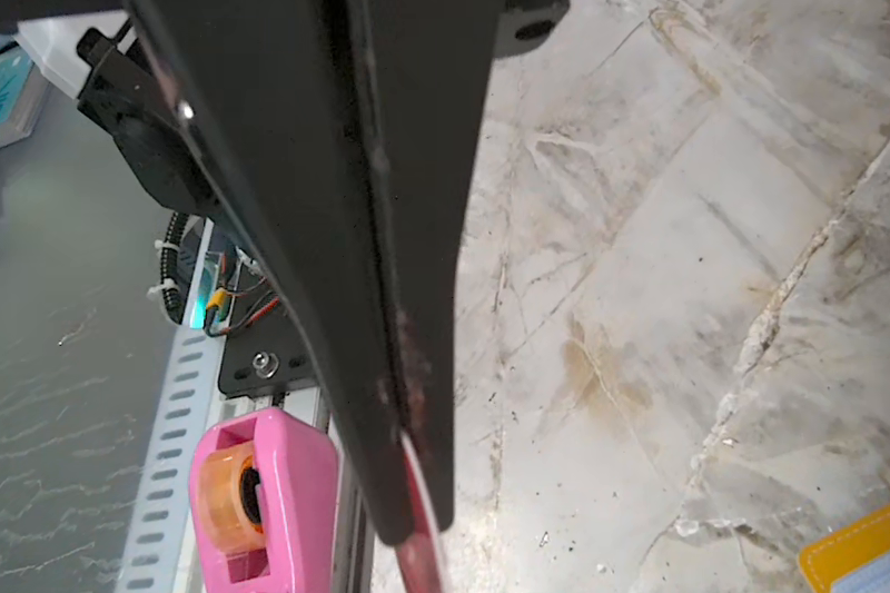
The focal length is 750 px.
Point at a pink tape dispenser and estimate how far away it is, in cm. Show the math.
Pixel: (268, 460)
Edges: (196, 535), (334, 538)
Size in the image = √((334 - 196)² + (538 - 535)²) = 138 px
Physical size ≈ 5.8 cm
Depth = focal length × physical size / size in the image = 750 × 5.8 / 138 = 31.5 cm
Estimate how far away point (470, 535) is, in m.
0.316
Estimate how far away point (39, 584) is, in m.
0.399
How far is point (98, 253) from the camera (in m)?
0.521
